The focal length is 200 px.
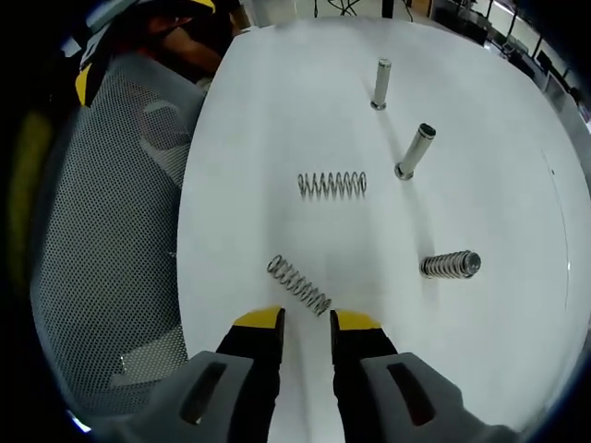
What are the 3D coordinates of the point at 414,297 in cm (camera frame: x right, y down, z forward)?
(8.4, 5.5, 12.5)

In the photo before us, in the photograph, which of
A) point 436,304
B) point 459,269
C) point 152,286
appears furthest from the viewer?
point 152,286

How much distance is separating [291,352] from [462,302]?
148mm

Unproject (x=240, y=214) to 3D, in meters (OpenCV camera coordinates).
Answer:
(-0.054, -0.009, 0.163)

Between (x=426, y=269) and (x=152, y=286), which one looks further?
(x=152, y=286)

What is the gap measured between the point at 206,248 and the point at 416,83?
31.2cm

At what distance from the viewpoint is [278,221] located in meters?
0.156

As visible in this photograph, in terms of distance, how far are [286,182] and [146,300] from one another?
19.0 centimetres

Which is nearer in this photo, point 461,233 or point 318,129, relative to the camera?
point 461,233

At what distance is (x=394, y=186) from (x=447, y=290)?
3.84 inches

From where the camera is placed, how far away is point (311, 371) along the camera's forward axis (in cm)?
12.3

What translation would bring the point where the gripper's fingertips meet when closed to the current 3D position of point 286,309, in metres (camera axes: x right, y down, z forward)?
(-0.017, 0.002, 0.013)

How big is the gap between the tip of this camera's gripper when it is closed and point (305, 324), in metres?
0.015

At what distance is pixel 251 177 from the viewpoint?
6.69 inches

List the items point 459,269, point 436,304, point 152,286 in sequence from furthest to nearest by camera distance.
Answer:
point 152,286 > point 436,304 > point 459,269

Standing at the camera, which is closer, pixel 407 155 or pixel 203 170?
pixel 407 155

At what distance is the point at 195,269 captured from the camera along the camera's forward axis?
15.8cm

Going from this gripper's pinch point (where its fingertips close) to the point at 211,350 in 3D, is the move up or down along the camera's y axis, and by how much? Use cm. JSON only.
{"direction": "down", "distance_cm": 5.2}

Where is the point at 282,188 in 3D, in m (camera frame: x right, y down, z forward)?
(-0.018, -0.031, 0.162)

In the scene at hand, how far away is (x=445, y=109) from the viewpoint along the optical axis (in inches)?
6.23

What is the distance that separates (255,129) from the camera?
0.605 feet

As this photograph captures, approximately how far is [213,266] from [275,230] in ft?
0.212

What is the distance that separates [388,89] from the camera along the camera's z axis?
0.174 metres

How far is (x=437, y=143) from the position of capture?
150 mm

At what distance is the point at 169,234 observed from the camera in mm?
196

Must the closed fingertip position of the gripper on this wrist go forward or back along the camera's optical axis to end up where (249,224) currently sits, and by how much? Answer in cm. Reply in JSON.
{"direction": "forward", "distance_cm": 3.3}

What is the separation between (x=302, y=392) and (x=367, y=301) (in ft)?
0.316
